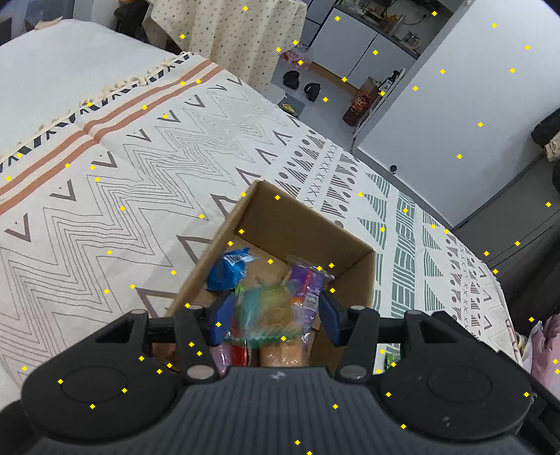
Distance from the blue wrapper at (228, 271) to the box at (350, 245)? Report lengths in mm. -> 134
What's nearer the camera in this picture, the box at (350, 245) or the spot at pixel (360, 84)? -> box at (350, 245)
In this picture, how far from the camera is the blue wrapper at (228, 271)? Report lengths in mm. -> 258
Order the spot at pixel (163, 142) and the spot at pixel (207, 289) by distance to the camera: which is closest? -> spot at pixel (207, 289)
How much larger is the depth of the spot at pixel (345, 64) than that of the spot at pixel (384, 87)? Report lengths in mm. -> 668
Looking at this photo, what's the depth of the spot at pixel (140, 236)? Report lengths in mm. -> 272
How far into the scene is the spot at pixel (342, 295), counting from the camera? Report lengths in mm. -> 284
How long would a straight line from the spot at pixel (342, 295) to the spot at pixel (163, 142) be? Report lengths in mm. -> 351
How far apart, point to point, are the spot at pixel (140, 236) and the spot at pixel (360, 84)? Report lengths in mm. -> 2574
